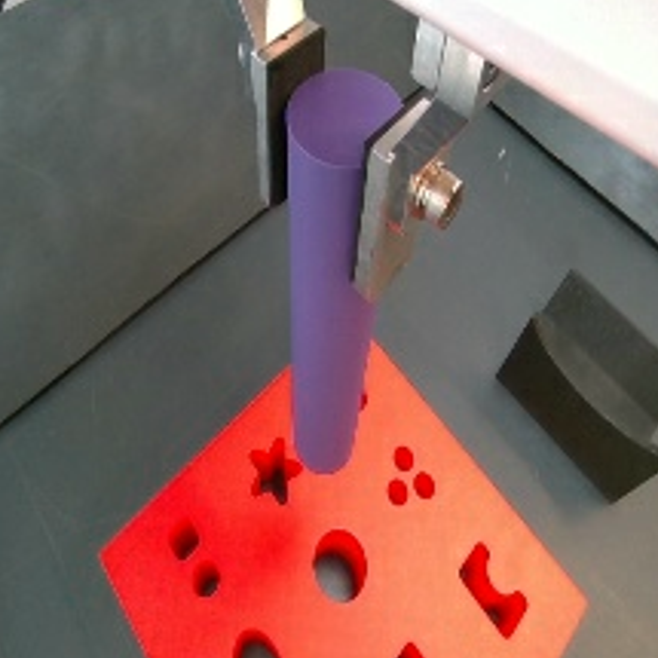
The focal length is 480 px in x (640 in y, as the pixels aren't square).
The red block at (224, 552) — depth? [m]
roughly 0.311 m
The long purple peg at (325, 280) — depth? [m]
roughly 0.157 m
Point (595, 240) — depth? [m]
roughly 0.526 m
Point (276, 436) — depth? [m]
roughly 0.347 m
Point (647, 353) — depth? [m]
roughly 0.431 m
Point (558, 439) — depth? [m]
roughly 0.418 m
